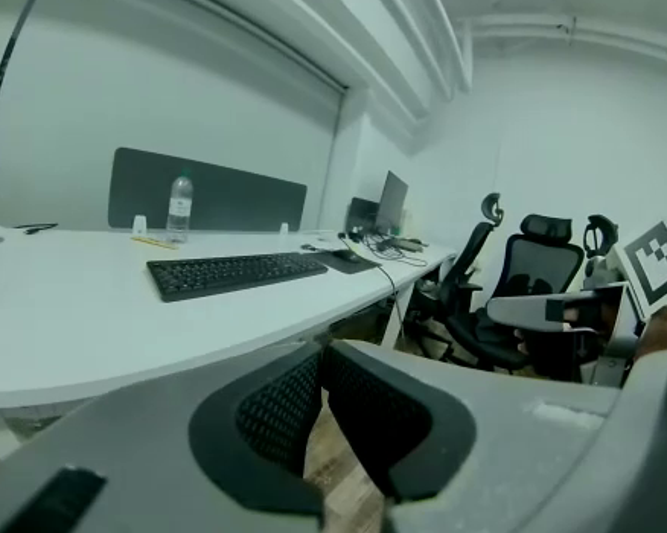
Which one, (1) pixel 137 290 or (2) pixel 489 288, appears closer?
(1) pixel 137 290

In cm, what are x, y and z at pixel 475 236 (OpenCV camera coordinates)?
(86.9, -15.6, 127.3)

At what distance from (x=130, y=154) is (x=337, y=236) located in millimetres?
988

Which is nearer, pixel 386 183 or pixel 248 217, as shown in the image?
pixel 248 217

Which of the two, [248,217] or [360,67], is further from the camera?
[360,67]

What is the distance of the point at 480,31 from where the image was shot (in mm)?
1227

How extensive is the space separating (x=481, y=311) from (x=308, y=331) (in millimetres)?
1258

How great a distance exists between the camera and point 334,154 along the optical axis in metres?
1.47

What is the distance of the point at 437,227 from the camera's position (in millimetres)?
2085

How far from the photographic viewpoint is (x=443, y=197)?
6.598ft

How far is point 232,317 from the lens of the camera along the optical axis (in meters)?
0.36

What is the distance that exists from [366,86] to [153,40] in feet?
4.23

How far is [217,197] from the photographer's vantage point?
2.425 ft

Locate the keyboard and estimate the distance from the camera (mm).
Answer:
[241,273], 487 mm

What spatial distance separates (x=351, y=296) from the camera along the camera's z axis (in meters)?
0.55

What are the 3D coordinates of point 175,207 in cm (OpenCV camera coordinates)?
(-44.6, -15.1, 55.6)

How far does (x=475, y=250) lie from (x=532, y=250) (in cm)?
39.4

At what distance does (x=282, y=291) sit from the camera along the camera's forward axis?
0.49 metres
